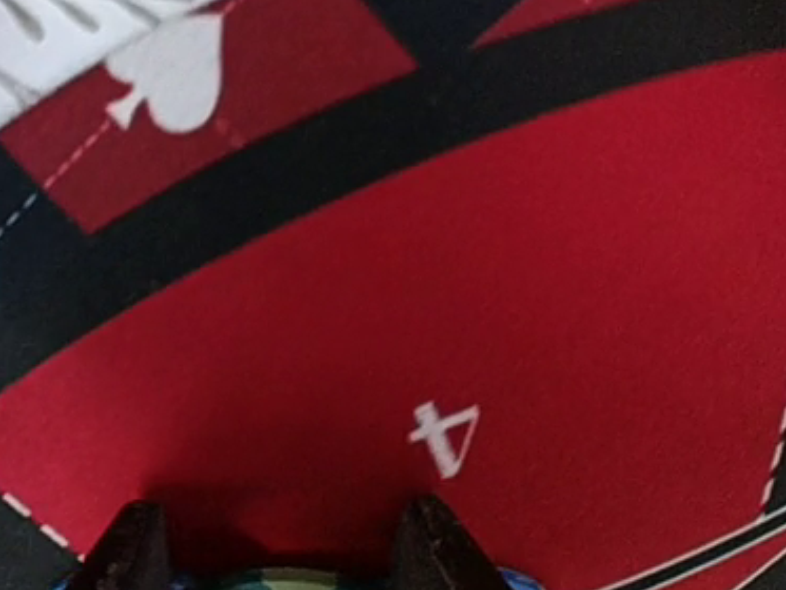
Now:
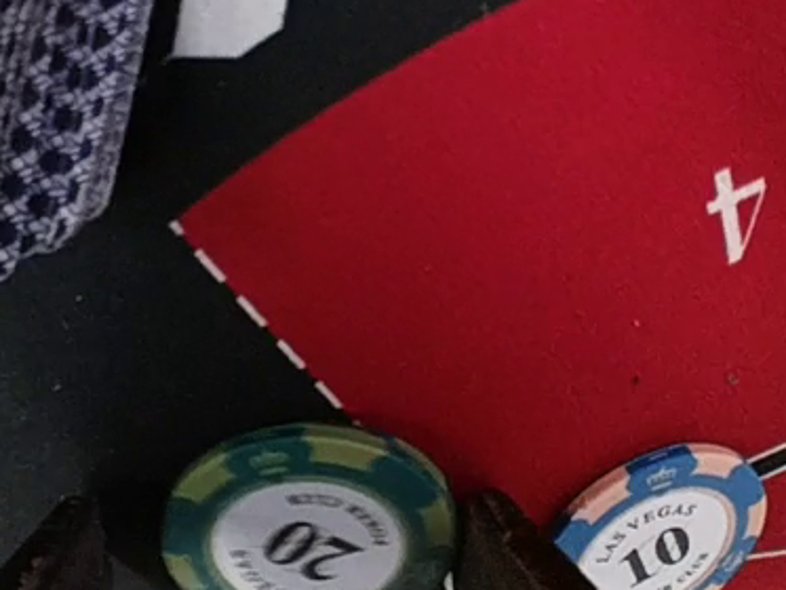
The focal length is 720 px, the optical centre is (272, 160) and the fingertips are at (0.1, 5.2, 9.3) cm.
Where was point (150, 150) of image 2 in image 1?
out of view
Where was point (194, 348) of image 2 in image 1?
out of view
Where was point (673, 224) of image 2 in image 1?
[373, 451]
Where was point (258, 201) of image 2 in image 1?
[1, 429]
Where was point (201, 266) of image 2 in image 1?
out of view
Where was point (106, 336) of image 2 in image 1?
out of view
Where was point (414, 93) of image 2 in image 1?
[103, 356]
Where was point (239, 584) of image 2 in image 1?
out of view
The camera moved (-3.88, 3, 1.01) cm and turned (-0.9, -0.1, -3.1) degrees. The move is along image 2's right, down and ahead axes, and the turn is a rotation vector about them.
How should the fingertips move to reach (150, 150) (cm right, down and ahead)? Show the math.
Match in image 1: out of view, so can't triangulate
Estimated depth ≈ 8.2 cm
Right of the camera = (x - centre x) * depth / focal length = (150 - 272) * 8.2 / 720 = -1.4 cm
Down from the camera = (y - centre y) * depth / focal length = (150 - 160) * 8.2 / 720 = -0.1 cm
From the fingertips = (right, down, depth) - fingertips = (-1.4, -0.1, 8.2) - (0.1, 5.2, 9.3) = (-1.5, -5.3, -1.1) cm
Would the fingertips close on that exact spot? no
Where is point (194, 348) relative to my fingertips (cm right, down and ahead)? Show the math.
Match in image 1: out of view, so can't triangulate
Estimated depth ≈ 8.8 cm
Right of the camera = (x - centre x) * depth / focal length = (194 - 272) * 8.8 / 720 = -1.0 cm
Down from the camera = (y - centre y) * depth / focal length = (348 - 160) * 8.8 / 720 = 2.3 cm
From the fingertips = (right, down, depth) - fingertips = (-1.0, 2.3, 8.8) - (0.1, 5.2, 9.3) = (-1.1, -2.9, -0.5) cm
Would the fingertips close on that exact spot? no
